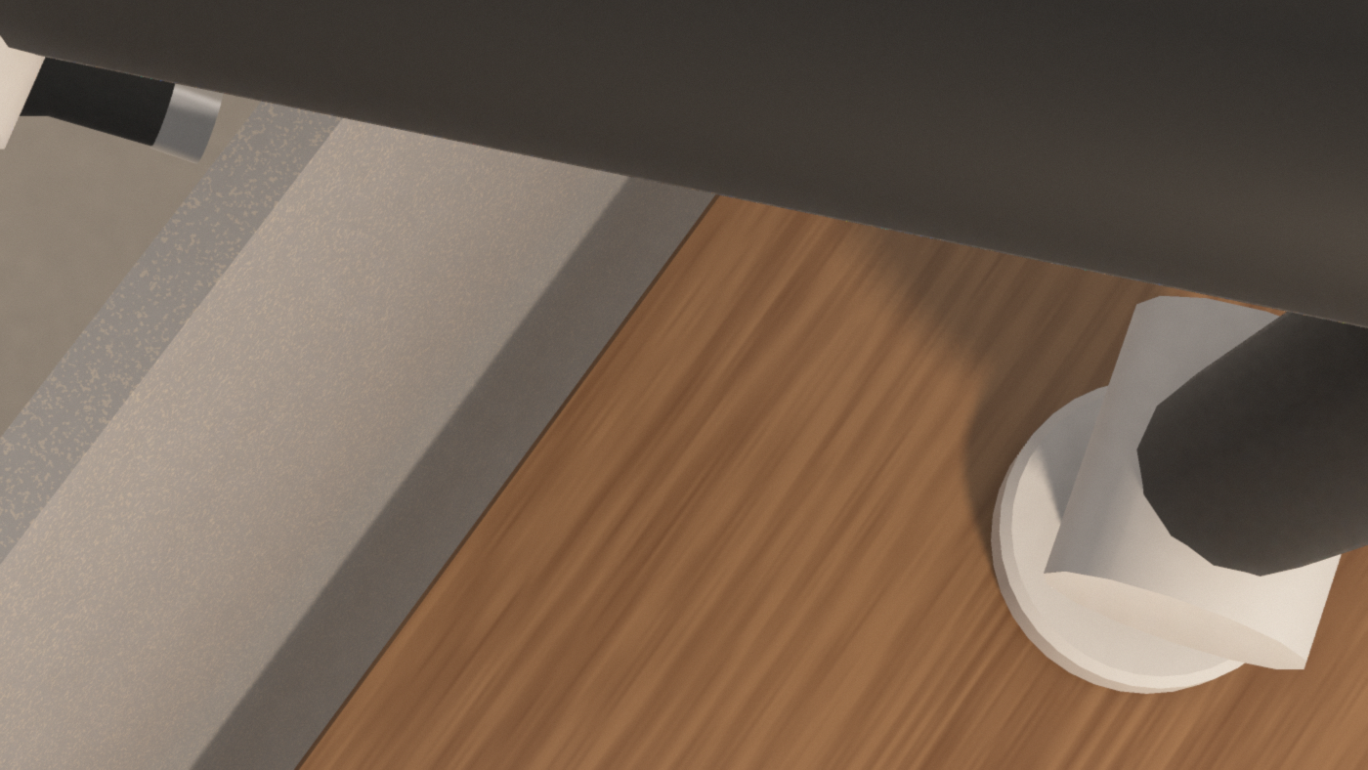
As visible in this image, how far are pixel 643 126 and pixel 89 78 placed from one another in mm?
427

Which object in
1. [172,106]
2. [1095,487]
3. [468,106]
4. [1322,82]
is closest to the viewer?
[1322,82]

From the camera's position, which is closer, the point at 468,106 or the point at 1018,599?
the point at 468,106

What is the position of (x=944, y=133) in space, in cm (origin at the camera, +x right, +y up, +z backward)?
(4.8, 4.7, -45.8)

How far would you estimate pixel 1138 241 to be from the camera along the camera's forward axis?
45.6cm

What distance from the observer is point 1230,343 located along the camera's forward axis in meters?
0.769

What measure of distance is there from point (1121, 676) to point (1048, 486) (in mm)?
74

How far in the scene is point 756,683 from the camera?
0.935m

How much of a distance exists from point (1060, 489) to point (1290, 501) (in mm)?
266

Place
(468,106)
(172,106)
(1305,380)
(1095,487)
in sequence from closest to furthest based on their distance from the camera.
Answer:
(468,106), (1305,380), (1095,487), (172,106)

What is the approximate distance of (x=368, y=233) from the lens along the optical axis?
72.8 cm

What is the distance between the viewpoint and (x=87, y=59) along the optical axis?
53.8 centimetres

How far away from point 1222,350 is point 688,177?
0.324 m

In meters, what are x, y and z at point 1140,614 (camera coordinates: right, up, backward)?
(0.148, -0.074, -0.801)

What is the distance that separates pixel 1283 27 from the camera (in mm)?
439

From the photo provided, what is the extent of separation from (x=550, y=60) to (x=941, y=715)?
50.3cm

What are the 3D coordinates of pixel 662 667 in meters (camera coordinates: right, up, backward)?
(-0.008, -0.107, -0.936)

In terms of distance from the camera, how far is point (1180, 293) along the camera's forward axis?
37.89 inches

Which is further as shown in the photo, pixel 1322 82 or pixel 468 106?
pixel 468 106

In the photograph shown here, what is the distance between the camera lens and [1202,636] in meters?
0.800

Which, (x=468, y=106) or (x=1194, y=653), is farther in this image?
(x=1194, y=653)

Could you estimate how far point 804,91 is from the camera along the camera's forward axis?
46.5 centimetres

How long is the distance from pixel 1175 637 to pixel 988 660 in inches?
4.96
